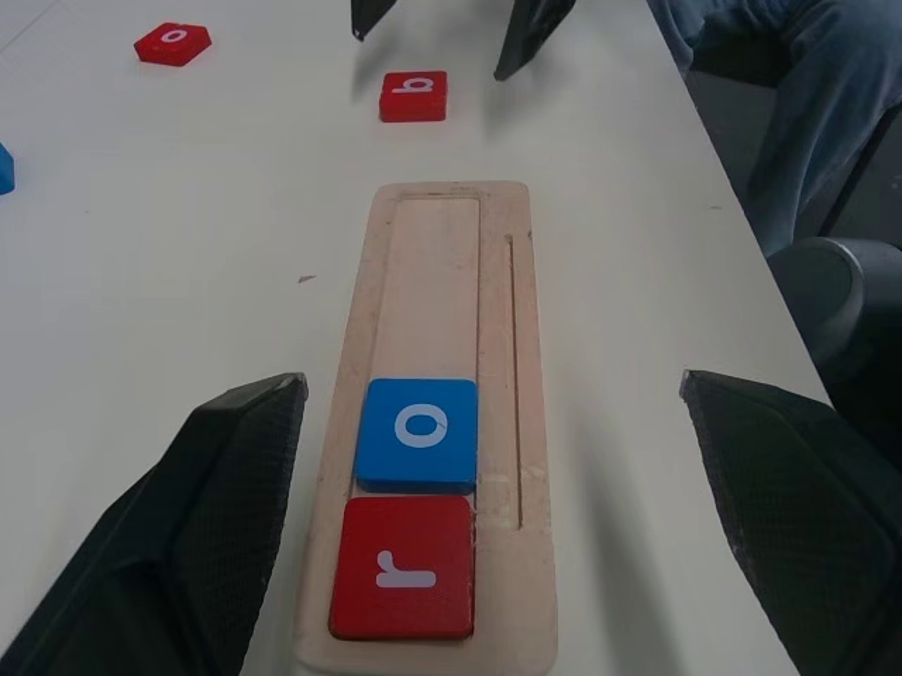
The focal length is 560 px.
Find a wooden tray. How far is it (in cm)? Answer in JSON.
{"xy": [443, 309], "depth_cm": 18.4}
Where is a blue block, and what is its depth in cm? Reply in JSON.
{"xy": [417, 437], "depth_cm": 14.8}
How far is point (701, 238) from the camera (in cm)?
20.7
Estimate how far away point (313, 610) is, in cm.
12.6
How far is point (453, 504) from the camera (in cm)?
13.6
